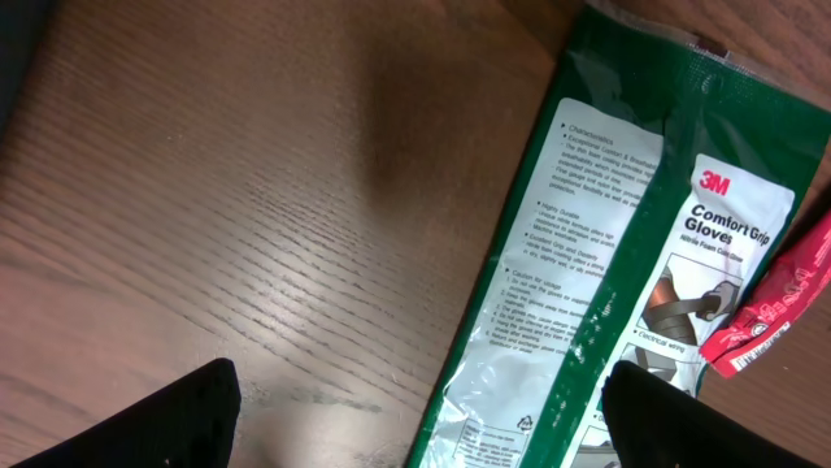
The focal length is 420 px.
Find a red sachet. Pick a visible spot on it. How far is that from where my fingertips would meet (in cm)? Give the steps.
Where the fingertips would meet: at (414, 383), depth: about 9.5 cm
Red sachet: at (773, 293), depth: about 20.3 cm
Ahead = object depth - fingertip depth = 20.3 - 9.5 = 10.8 cm
Right of the fingertips: about 17.3 cm
Down from the fingertips: about -0.5 cm
Straight-line distance = sqrt(ahead^2 + right^2 + down^2) = sqrt(10.8^2 + 17.3^2 + (-0.5)^2) = 20.4 cm
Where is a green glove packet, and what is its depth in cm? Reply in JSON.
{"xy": [610, 261], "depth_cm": 19.5}
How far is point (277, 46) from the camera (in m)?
0.180
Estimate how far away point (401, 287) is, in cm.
20.6
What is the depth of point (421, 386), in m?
0.217
